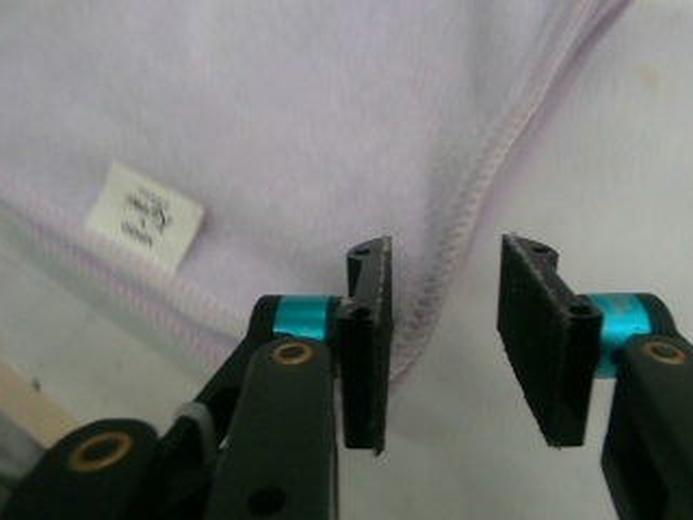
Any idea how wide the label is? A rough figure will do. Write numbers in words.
three centimetres
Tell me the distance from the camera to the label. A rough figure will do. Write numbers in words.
seventeen centimetres
